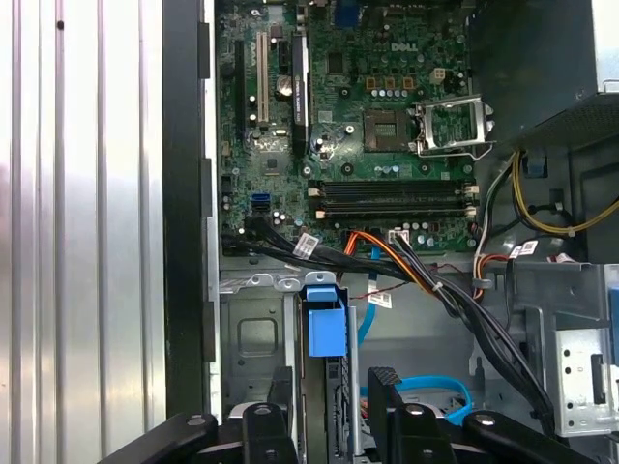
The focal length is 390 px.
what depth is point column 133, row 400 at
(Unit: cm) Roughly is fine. 36 cm.
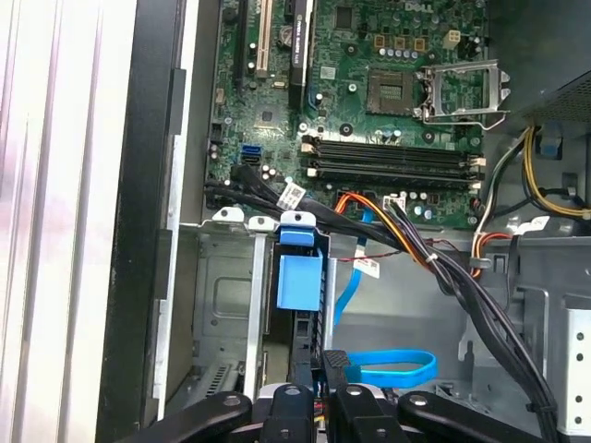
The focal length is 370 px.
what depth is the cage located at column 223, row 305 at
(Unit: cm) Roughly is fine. 33 cm.
